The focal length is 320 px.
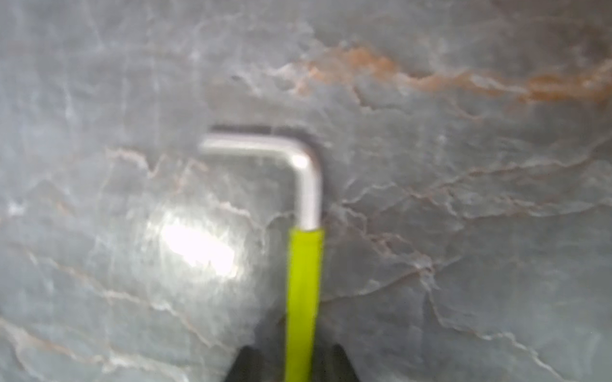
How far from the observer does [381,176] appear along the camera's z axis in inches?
3.37

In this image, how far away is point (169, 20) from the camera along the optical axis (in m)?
0.080

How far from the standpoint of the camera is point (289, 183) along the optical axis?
0.087 metres

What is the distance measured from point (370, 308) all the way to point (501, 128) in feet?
0.178

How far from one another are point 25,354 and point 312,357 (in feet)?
0.309

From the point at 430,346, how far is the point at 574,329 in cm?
3.7

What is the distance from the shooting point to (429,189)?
0.281 ft

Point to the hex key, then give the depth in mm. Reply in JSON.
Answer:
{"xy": [303, 302], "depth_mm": 88}

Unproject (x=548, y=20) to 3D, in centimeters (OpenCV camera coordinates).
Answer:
(5.5, -3.6, 7.8)

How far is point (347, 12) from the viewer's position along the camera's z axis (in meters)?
0.078

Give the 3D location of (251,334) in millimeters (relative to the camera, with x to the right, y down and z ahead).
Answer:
(-16, 40, 96)

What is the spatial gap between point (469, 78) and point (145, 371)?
0.396 feet

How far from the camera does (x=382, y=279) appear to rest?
91 millimetres

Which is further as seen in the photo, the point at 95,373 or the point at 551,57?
the point at 95,373

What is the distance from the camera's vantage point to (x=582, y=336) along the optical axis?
3.62 inches

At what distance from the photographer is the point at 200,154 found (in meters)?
0.086
